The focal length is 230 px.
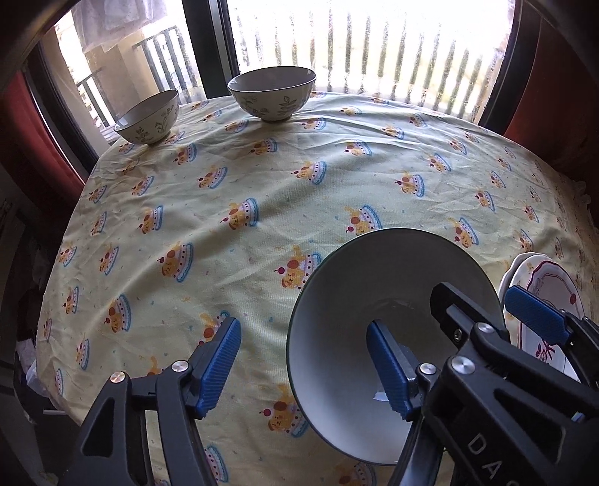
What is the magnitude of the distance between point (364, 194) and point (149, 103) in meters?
0.417

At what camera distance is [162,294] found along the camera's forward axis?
185 millimetres

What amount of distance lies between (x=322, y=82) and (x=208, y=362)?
214.4cm

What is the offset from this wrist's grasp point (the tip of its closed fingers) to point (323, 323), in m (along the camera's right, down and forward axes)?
(0.011, -0.003, -0.017)

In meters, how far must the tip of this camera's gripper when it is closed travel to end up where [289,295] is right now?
0.053

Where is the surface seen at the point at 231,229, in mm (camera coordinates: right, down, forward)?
(-64, -29, 204)

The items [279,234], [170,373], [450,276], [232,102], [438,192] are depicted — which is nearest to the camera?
[170,373]

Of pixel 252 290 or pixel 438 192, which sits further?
pixel 438 192

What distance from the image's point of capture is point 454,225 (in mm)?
209

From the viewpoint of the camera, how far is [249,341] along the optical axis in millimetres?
166

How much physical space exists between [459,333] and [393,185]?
20.1 cm

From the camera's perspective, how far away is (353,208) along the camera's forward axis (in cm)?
21.9

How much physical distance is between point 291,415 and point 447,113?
2429 mm

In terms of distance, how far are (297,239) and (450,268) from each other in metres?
0.130

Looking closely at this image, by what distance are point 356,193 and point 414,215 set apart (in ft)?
0.215

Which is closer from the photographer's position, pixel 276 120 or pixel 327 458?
pixel 327 458

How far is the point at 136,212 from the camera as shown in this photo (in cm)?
23.3

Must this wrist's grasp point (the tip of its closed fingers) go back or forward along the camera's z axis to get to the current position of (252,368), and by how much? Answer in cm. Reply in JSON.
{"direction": "forward", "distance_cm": 2.7}

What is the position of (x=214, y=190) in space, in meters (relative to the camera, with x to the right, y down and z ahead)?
(-0.098, -0.080, 0.237)

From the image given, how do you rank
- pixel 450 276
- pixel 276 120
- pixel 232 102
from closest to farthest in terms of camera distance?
pixel 450 276 < pixel 276 120 < pixel 232 102

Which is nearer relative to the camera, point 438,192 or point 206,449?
point 206,449

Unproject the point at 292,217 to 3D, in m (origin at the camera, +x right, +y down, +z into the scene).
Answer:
(-0.009, -0.042, 0.215)

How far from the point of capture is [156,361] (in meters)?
0.159

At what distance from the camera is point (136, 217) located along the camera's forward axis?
22.9 centimetres

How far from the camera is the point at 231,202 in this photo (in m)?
0.225

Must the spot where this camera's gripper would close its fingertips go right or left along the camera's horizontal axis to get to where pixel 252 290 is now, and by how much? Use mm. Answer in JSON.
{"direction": "left", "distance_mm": 40}

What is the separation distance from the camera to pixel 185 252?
0.195m
